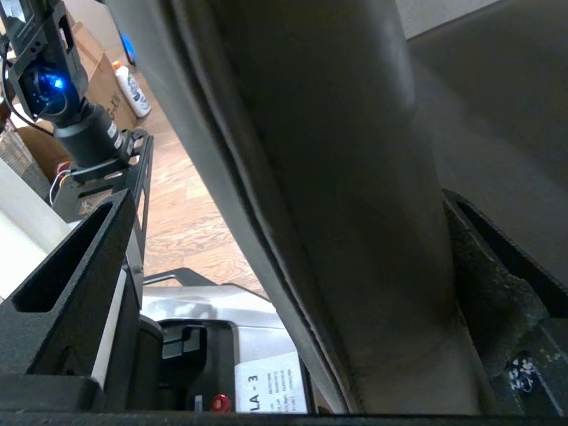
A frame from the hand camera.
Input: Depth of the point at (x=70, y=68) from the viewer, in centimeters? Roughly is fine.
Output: 50
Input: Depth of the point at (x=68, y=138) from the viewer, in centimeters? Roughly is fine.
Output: 54
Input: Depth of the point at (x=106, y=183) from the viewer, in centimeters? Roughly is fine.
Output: 56
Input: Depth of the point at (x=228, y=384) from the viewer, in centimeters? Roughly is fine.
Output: 55
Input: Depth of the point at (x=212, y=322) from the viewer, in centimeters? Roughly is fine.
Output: 62
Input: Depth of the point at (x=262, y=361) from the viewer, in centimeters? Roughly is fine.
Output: 56
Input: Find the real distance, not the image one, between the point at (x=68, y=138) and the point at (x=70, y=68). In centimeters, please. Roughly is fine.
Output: 10
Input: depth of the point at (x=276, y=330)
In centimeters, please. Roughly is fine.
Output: 61
